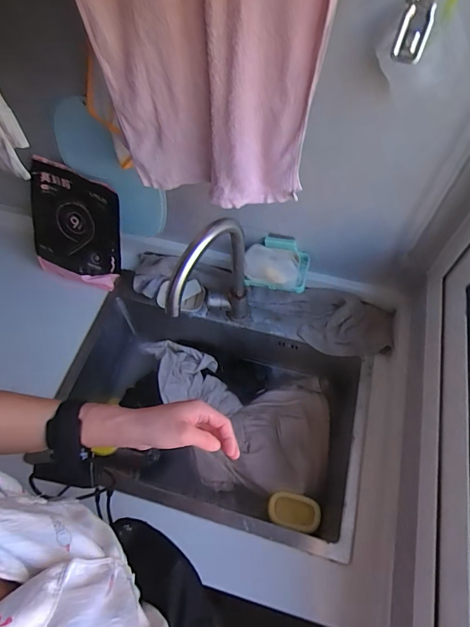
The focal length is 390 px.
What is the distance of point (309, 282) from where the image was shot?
84.7 cm

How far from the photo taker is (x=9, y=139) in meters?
0.572

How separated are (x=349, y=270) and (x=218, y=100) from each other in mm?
481

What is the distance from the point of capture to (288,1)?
34.8 cm

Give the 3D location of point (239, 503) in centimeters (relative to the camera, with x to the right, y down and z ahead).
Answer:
(0.9, 39.8, 82.9)

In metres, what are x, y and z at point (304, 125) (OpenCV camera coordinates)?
(0.078, -0.211, 0.445)

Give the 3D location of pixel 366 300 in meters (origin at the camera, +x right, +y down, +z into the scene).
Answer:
(0.281, -0.028, 0.840)

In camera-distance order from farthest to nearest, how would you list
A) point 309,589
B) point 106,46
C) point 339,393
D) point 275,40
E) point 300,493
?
1. point 339,393
2. point 300,493
3. point 309,589
4. point 106,46
5. point 275,40

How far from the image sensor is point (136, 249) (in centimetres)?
92.4

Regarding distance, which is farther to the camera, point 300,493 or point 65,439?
point 300,493

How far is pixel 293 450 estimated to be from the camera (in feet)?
2.851

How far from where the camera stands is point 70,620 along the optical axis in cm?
23.7

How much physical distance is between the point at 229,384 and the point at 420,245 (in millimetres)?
511

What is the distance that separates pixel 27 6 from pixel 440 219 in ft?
2.121

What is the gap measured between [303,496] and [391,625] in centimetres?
26.3

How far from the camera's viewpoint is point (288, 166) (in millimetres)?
487

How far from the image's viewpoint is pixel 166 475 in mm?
850

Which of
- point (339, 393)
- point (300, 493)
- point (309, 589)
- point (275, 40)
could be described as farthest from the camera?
point (339, 393)

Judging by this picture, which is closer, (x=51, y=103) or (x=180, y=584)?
(x=180, y=584)

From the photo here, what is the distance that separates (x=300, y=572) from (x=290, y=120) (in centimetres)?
66.5

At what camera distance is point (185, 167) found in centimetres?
55.0

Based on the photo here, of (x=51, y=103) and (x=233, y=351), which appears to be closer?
(x=51, y=103)

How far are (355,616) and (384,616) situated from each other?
0.138 ft
